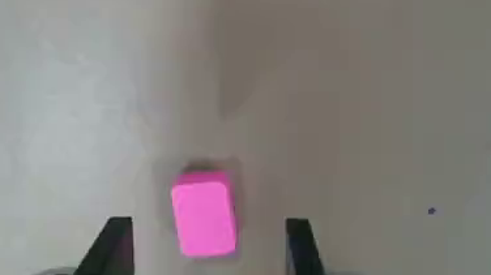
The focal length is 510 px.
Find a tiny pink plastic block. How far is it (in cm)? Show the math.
Pixel: (201, 194)
Edge pixels: (198, 172), (211, 255)
Span in pixels = sqrt((211 - 198)^2 + (255 - 172)^2) = 84 px
Actual span: about 3.5 cm
Distance from the camera = focal length * actual span / span in pixels = 510 * 3.5 / 84 = 21.2 cm
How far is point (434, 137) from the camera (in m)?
0.208
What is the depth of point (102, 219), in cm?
22.4
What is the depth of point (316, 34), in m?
0.204
